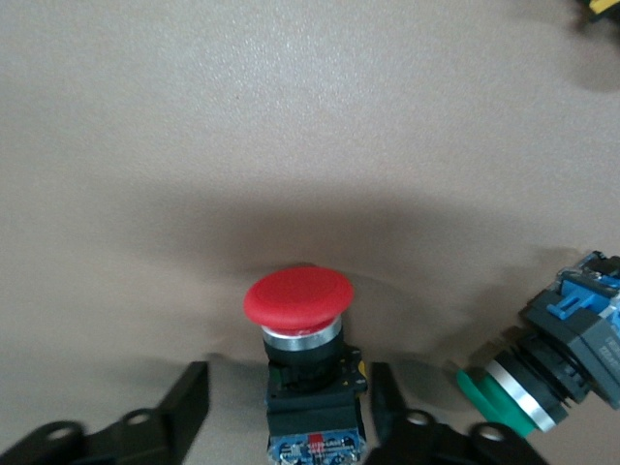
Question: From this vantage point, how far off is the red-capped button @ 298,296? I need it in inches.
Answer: 5.2 inches.

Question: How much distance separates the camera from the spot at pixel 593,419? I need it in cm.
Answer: 17.0 centimeters.

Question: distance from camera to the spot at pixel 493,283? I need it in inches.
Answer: 6.0 inches.

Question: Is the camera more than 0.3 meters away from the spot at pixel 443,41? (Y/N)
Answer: N.

